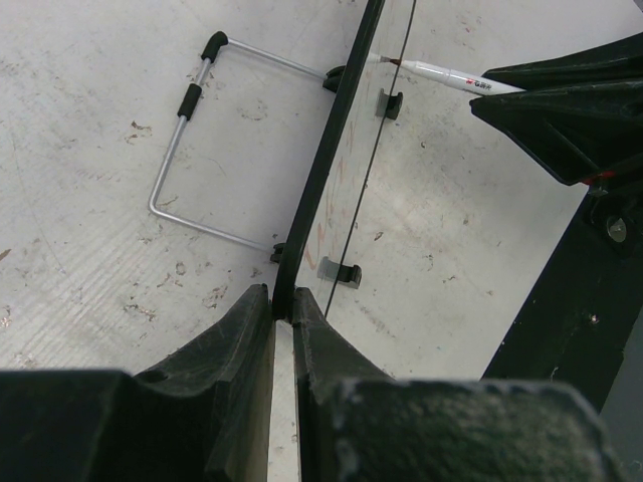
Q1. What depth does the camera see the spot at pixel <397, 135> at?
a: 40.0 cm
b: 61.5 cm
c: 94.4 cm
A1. a

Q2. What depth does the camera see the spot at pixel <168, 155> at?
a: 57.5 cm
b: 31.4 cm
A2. b

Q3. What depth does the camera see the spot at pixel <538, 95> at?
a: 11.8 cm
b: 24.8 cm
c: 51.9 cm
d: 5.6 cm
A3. b

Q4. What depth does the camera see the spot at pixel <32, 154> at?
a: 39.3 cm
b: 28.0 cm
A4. b

